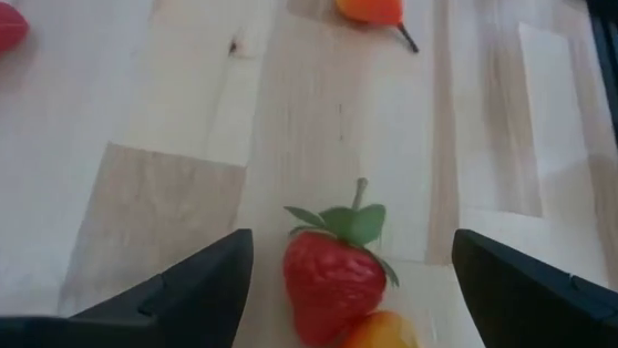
The z-distance from the camera to the orange-yellow fruit at pixel (379, 347) is 9.4 cm.
The camera sees the red strawberry at pixel (330, 278) at a depth of 9.8 cm.
From the lens, the point at (37, 295) is about 10.5 cm away.
From the lens, the point at (508, 336) is about 7.7 cm away.
The front-to-back separation from the point at (135, 290) back to the point at (117, 219) is 4.9 cm.
As for the point at (43, 305) and the point at (455, 149), the farther away is the point at (455, 149).
